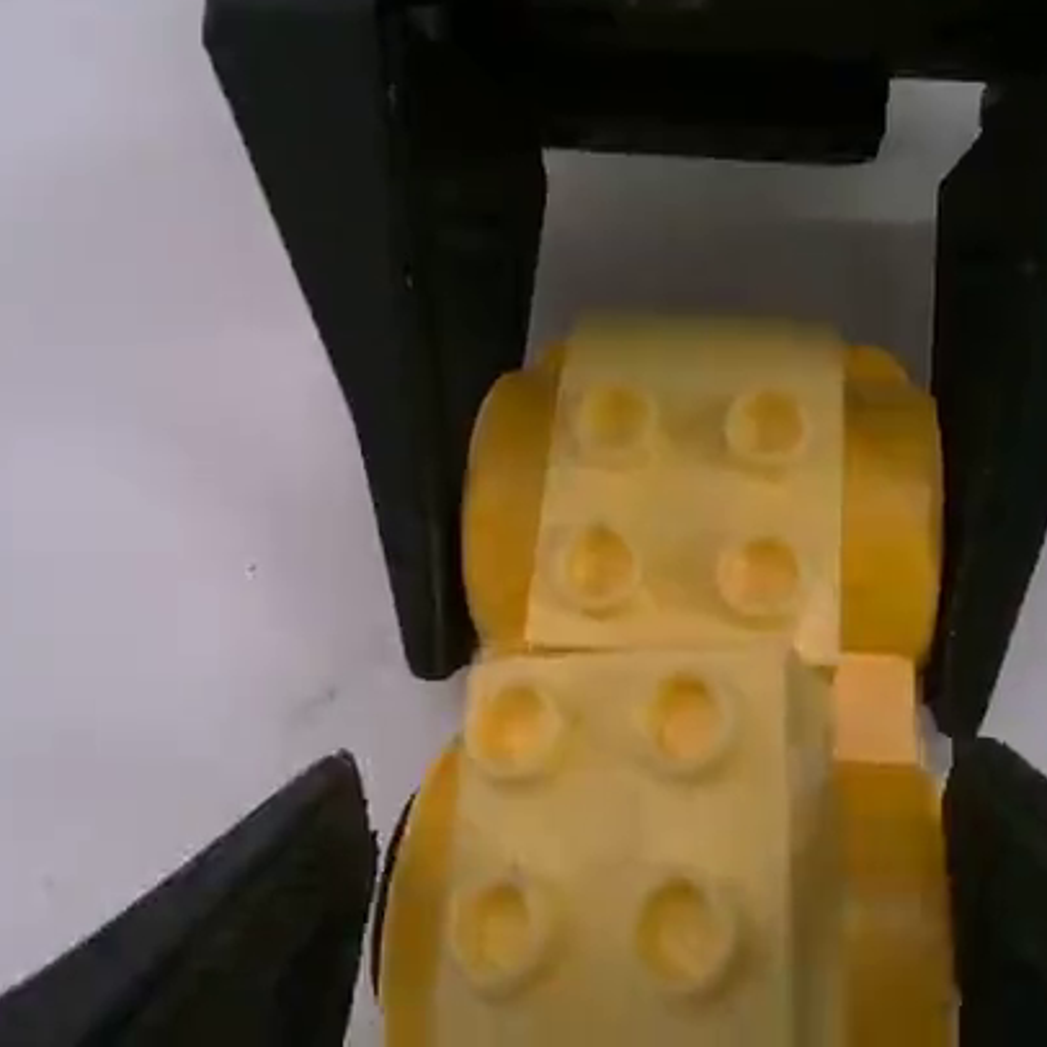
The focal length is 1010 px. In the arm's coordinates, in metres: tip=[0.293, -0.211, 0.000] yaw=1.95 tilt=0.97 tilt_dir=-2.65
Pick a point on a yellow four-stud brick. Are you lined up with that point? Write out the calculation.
Yellow four-stud brick: at (627, 790)
Going straight down, the gripper lands at: (659, 803)
Error right in the picture: about -0.002 m
Error up in the picture: about 0.000 m
Picture right, in the arm's axes = (cos(yaw), sin(yaw)) = (cos(1.95), sin(1.95)) = (-0.370, 0.929)
Picture up, in the arm's axes = (-sin(yaw), cos(yaw)) = (-0.929, -0.370)
Move = error right * picture right + error up * picture up = -0.002 * (-0.370, 0.929) + 0.000 * (-0.929, -0.370) = (0.001, -0.002) m
New position = tip + move = (0.293, -0.211) + (0.001, -0.002) = (0.294, -0.213) m
Length of the move = sqrt(0.001^2 + (-0.002)^2) = 0.002 m
Lined up (within 0.02 m)? 0.002 < 0.02, so yes
